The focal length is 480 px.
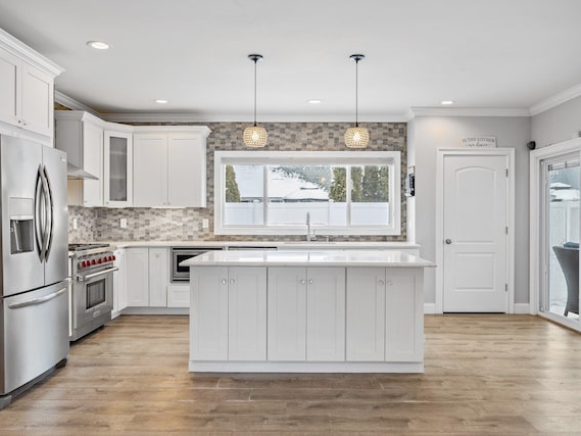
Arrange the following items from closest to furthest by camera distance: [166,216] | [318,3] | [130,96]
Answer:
1. [318,3]
2. [130,96]
3. [166,216]

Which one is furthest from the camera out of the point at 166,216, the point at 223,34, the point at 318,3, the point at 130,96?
the point at 166,216

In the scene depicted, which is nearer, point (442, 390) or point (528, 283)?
point (442, 390)

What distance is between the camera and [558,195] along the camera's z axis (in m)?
5.74

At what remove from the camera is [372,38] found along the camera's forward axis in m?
3.71

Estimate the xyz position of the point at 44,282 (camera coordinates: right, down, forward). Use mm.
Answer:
(-1814, 475, 3570)

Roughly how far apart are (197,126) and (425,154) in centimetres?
300

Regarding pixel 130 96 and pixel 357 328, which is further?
pixel 130 96

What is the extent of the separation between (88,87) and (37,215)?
7.44 feet

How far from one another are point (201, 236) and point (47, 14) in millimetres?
3760

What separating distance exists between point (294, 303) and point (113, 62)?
8.90 feet

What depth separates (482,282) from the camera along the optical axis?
6.17 m

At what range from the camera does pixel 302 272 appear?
3771 mm

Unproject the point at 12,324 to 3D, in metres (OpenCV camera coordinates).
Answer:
(-1.84, 0.71, 3.22)

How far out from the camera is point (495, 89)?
524 cm

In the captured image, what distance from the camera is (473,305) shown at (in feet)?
20.3

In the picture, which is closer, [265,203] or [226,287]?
[226,287]

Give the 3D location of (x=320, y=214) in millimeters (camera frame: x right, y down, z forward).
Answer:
(415, -43, 6738)

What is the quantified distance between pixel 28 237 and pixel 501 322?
198 inches

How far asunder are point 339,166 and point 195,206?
6.75ft

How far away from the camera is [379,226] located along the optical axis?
6699 millimetres

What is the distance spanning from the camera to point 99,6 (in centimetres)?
318

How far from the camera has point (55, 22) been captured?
11.4ft
